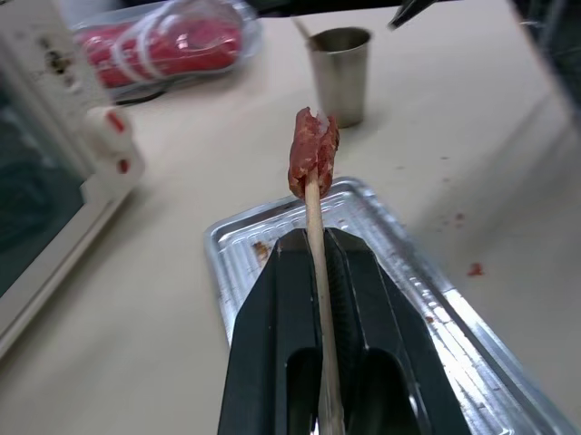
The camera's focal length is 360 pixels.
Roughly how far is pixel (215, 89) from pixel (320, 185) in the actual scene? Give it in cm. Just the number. 41.7
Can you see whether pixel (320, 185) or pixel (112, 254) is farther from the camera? pixel (112, 254)
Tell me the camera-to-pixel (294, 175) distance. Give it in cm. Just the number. 12.8
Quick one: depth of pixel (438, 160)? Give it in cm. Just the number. 32.2
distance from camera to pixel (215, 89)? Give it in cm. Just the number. 49.0
